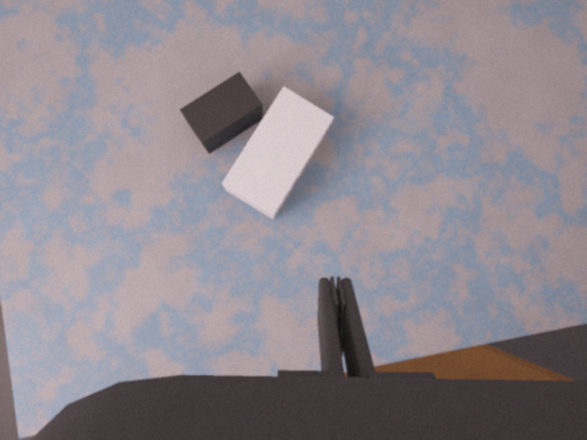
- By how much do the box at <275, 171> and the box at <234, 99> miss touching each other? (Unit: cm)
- 0.9cm
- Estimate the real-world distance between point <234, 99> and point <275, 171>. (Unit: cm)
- 9.8cm
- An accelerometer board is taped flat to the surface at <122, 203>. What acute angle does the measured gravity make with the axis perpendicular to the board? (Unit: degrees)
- 0°
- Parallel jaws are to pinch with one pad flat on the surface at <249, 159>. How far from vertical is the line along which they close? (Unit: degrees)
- 0°
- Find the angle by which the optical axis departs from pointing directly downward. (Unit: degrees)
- 6°
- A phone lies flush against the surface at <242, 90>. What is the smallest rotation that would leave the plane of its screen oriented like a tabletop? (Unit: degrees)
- 0°
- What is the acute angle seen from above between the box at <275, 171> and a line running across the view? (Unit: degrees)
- 59°
